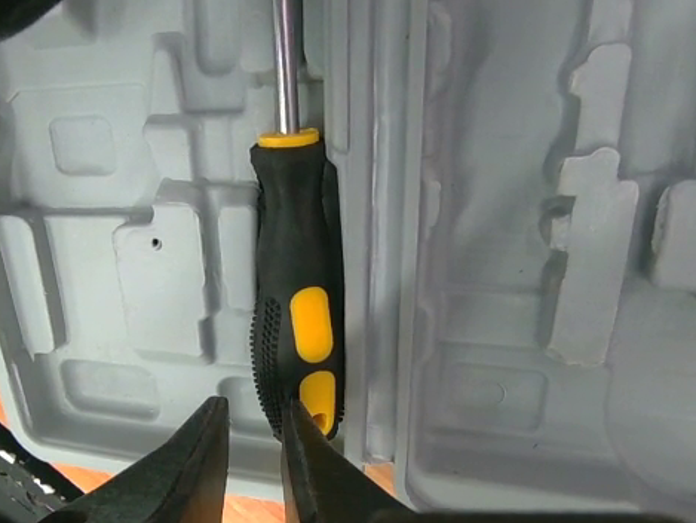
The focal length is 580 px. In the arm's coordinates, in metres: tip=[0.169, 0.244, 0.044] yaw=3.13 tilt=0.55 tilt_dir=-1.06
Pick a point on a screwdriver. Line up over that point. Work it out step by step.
Screwdriver: at (299, 348)
Going straight down, the gripper lands at: (257, 409)
Error right in the image ≈ 0.012 m
Error up in the image ≈ 0.019 m
Image right, in the arm's axes = (cos(yaw), sin(yaw)) = (cos(3.13), sin(3.13)) = (-1.000, 0.012)
Image up, in the arm's axes = (-sin(yaw), cos(yaw)) = (-0.012, -1.000)
Move = error right × image right + error up × image up = 0.012 × (-1.000, 0.012) + 0.019 × (-0.012, -1.000) = (-0.012, -0.019) m
Goal = tip + move = (0.169, 0.244) + (-0.012, -0.019) = (0.157, 0.225) m
Distance to move = √((-0.012)² + (-0.019)²) = 0.022 m
Lined up to begin with (within 0.02 m)? 0.022 ≥ 0.02, so no
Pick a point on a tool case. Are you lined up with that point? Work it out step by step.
Tool case: at (542, 144)
Going straight down, the gripper lands at: (257, 409)
Error right in the image ≈ 0.061 m
Error up in the image ≈ 0.066 m
Image right, in the arm's axes = (cos(yaw), sin(yaw)) = (cos(3.13), sin(3.13)) = (-1.000, 0.012)
Image up, in the arm's axes = (-sin(yaw), cos(yaw)) = (-0.012, -1.000)
Move = error right × image right + error up × image up = 0.061 × (-1.000, 0.012) + 0.066 × (-0.012, -1.000) = (-0.062, -0.065) m
Goal = tip + move = (0.169, 0.244) + (-0.062, -0.065) = (0.107, 0.179) m
Distance to move = √((-0.062)² + (-0.065)²) = 0.090 m
Lined up (within 0.02 m)? 0.090 ≥ 0.02, so no
